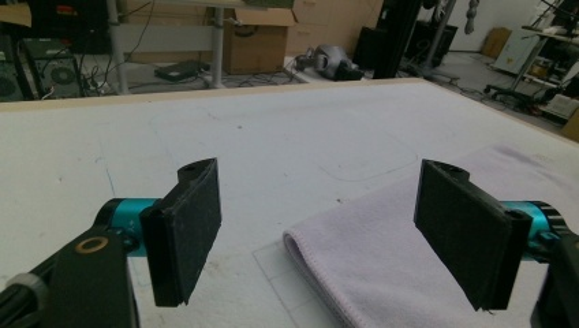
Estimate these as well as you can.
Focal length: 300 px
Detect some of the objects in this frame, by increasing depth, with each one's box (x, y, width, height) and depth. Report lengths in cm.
light purple towel: [284, 146, 295, 182], 21.8 cm
black computer tower: [22, 38, 61, 60], 129.2 cm
brown cardboard box: [223, 8, 72, 66], 237.5 cm
black computer tower: [352, 27, 36, 43], 289.7 cm
black computer tower: [404, 22, 53, 45], 322.5 cm
brown cardboard box: [481, 27, 30, 32], 429.5 cm

